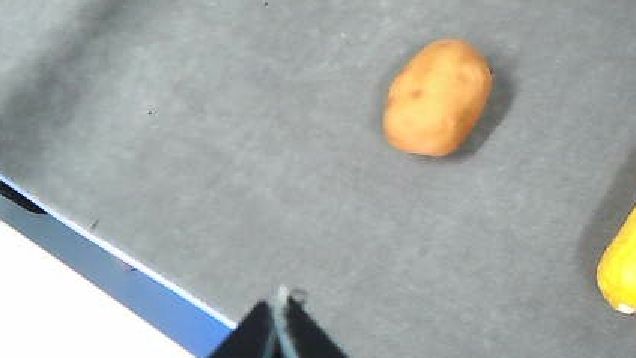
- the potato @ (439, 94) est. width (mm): 60
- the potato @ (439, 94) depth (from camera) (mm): 442
